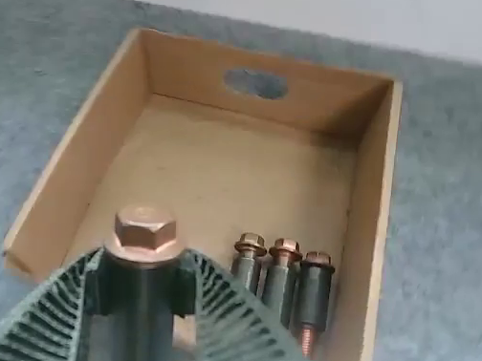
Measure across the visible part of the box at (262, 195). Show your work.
Real size ≈ 18.5 cm
Endpoints: (66, 130), (385, 236)
Apparent size = sqrt((385 - 66)^2 + (236 - 130)^2) = 336 px
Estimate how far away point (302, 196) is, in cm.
30.4
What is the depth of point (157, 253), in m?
0.107
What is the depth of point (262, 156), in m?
0.324
